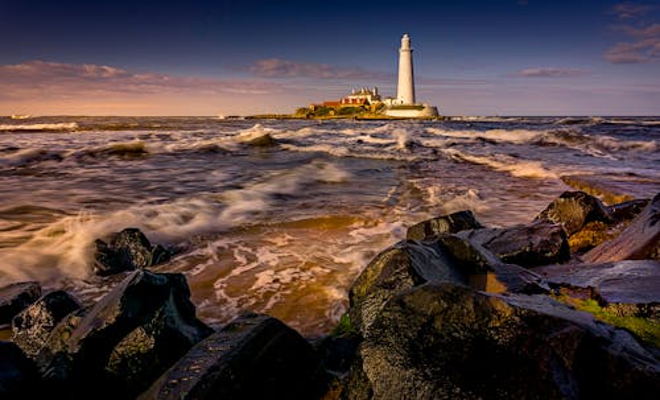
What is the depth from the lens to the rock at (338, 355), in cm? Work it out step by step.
Edge pixels: (316, 346), (358, 346)
Physical size across the line of sight ≈ 24.9 cm
Apparent size = 358 − 316 = 42 px
Focal length ≈ 430 px
Depth = focal length × physical size / apparent size = 430 × 24.9 / 42 = 254.9 cm
